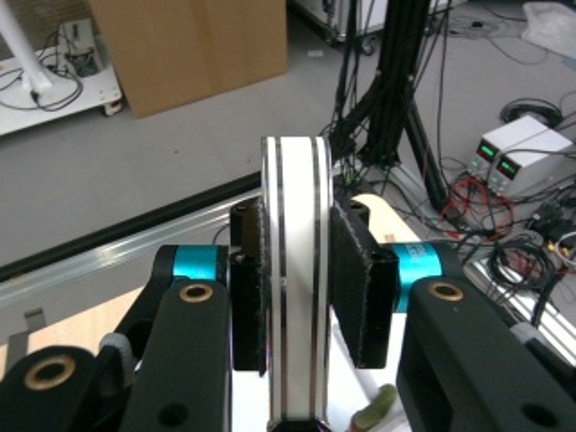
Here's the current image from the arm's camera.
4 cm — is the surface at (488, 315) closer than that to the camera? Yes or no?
No
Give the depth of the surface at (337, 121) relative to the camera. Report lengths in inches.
43.0 in
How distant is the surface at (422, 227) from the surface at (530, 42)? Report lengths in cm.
129.1 cm
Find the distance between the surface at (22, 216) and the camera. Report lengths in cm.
132.2 cm
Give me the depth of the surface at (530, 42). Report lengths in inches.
75.1 in
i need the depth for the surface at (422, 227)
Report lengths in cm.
124.2 cm
